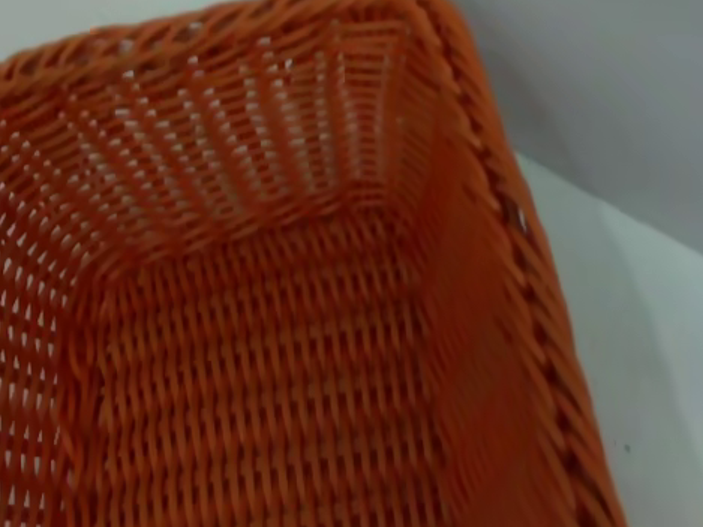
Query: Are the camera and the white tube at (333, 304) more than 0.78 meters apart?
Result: I don't see a white tube.
Query: How far away from the viewer does the point at (138, 515) sit? Tell me briefly.
Result: The point at (138, 515) is at a depth of 0.337 meters.
Query: Work out how far the basket at (251, 388) is from the point at (213, 375). Answer in a sentence.
Result: The vector from the basket at (251, 388) to the point at (213, 375) has a length of 0.018 meters.
